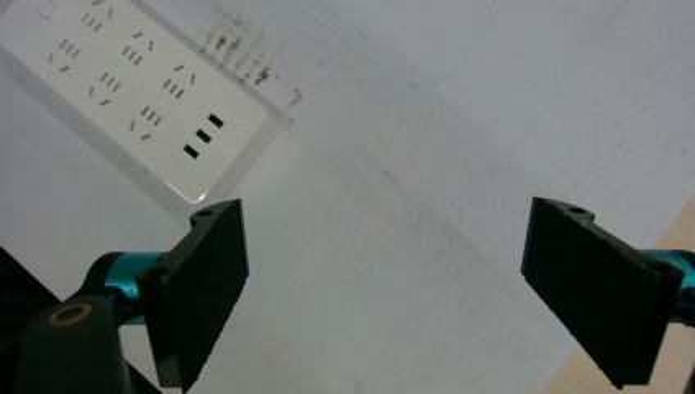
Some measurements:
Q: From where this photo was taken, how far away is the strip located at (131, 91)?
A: About 10.2 in from the camera.
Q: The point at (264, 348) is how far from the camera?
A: Roughly 10.5 in from the viewpoint.
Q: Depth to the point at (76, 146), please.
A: Depth: 11.3 in.
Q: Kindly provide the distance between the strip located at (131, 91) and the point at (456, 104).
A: About 9.5 in.
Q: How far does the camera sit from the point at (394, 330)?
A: I'd estimate 10.3 in.
